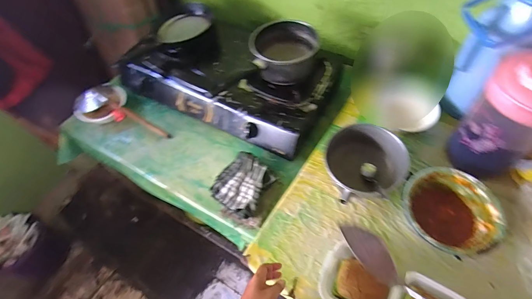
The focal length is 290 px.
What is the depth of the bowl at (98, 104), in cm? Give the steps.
Endpoints: (74, 103), (125, 103)
Real span: about 17.3 cm
Span in the image = 125 - 74 = 51 px
Depth = focal length * real span / span in the image = 290 * 17.3 / 51 = 98.4 cm
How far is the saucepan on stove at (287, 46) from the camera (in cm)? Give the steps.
Endpoints: (248, 47), (319, 47)
Real span: about 20.6 cm
Span in the image = 319 - 248 = 71 px
Depth = focal length * real span / span in the image = 290 * 20.6 / 71 = 84.1 cm
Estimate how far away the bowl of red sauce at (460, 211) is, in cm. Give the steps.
Endpoints: (404, 213), (504, 214)
Real span: about 21.3 cm
Span in the image = sqrt((504 - 404)^2 + (214 - 213)^2) = 100 px
Depth = focal length * real span / span in the image = 290 * 21.3 / 100 = 61.8 cm
